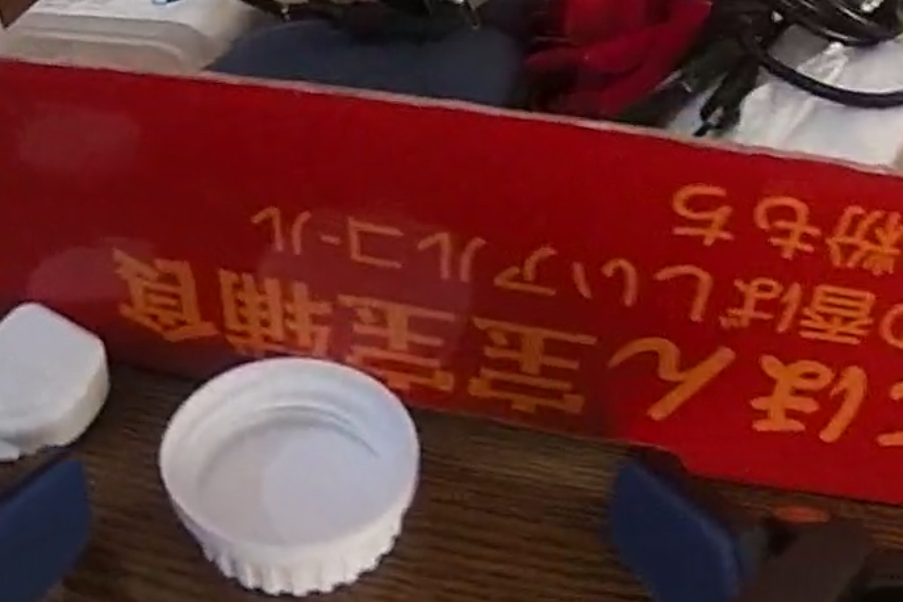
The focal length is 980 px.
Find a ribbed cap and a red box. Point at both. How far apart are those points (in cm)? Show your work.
Ribbed cap: pixel (289, 485), depth ≈ 15.1 cm
Red box: pixel (484, 281), depth ≈ 14.7 cm
Gap in the image plane ≈ 4.4 cm
Depth gap = 15.1 − 14.7 = 0.4 cm
Total distance = √(gap in the image plane² + depth gap²) = √(4.4² + 0.4²) = 4.4 cm
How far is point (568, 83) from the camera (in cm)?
20.7
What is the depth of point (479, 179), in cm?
13.5
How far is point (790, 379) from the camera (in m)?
0.141
